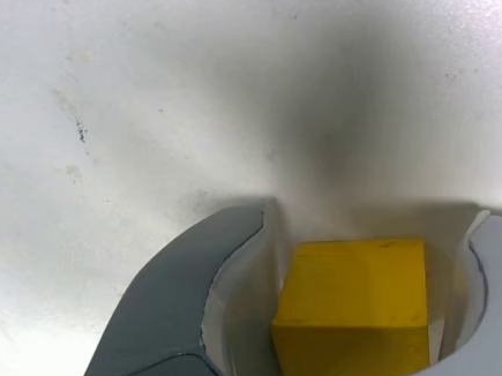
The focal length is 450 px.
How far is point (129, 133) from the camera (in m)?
0.142
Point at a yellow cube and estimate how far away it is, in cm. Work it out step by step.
Pixel: (358, 299)
Edge pixels: (275, 315), (429, 310)
Size in the image = √((429 − 275)² + (315 − 310)²) = 154 px
Actual size ≈ 4.0 cm
Depth = focal length × actual size / size in the image = 450 × 4.0 / 154 = 11.7 cm
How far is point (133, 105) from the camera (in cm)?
13.6
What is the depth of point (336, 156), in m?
0.130
